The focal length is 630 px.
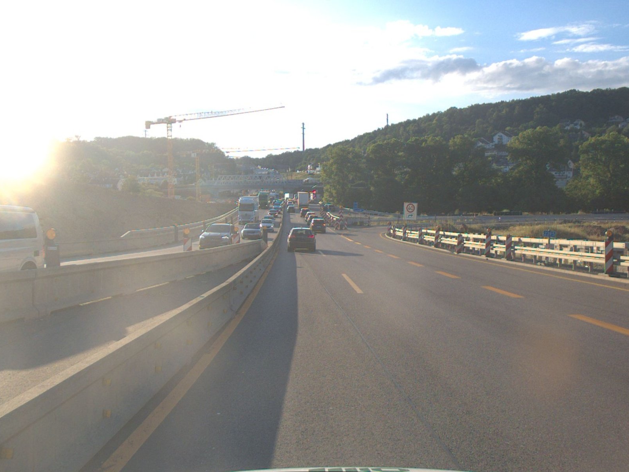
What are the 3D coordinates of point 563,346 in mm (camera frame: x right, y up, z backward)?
(3371, -1426, -8556)

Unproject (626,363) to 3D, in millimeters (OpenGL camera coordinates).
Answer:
(3746, -1454, -7568)

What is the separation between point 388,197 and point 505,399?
54.4m

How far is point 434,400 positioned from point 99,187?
2796 inches

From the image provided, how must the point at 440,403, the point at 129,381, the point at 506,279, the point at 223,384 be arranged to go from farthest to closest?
the point at 506,279
the point at 223,384
the point at 440,403
the point at 129,381

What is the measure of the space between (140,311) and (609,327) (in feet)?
27.4

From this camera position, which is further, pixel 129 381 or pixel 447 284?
pixel 447 284

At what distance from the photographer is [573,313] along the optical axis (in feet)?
39.1

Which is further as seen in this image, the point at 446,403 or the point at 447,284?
the point at 447,284

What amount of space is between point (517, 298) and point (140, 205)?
7109cm

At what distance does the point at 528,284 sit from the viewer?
59.4 feet

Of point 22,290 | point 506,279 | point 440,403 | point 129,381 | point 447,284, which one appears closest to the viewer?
point 129,381

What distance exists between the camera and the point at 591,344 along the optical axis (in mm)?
8700

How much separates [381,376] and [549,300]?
337 inches

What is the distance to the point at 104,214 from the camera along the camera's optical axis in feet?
185

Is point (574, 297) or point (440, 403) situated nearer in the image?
point (440, 403)

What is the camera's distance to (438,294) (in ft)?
50.9

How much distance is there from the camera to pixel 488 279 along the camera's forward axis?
20030 millimetres

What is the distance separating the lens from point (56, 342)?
8.82 meters

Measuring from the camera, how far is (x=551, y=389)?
20.5 feet

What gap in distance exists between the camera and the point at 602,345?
8672 mm

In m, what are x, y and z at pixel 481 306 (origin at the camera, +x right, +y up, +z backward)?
(3.50, -1.42, -13.25)

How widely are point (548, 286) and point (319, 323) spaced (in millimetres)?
9286
